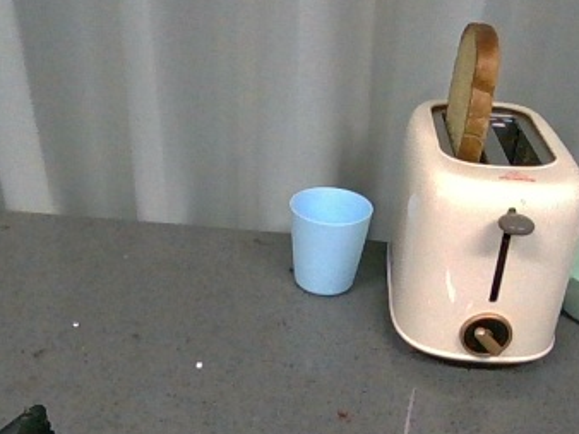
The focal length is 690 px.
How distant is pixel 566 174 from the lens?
0.525 m

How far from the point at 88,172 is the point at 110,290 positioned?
0.190m

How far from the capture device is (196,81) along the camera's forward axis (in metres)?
0.724

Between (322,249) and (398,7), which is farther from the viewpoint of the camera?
(398,7)

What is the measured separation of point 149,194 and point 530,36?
427mm

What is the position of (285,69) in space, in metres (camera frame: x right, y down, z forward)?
(-0.005, -0.145, 0.699)

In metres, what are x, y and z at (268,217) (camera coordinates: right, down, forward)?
(-0.025, 0.001, 0.780)

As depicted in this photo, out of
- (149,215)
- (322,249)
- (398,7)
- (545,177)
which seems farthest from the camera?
(149,215)

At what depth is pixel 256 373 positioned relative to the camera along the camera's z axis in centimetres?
55.1

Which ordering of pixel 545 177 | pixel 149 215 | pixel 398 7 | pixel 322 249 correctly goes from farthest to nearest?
pixel 149 215 > pixel 398 7 > pixel 322 249 > pixel 545 177

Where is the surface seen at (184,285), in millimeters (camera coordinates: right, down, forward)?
(-104, 68, 667)

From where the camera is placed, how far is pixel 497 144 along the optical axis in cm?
59.9

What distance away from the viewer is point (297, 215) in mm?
632

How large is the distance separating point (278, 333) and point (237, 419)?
11.7 cm

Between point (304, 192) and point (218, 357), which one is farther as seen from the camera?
point (304, 192)

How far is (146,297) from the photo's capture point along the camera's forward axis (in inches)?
25.35

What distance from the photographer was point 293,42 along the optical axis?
2.241ft

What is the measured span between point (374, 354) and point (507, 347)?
110 mm

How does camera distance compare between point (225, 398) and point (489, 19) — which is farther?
point (489, 19)

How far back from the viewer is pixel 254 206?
78.1cm

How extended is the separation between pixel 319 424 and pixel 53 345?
0.237 metres

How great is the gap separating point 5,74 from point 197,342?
35.8 cm

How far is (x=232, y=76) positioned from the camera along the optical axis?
0.723 m
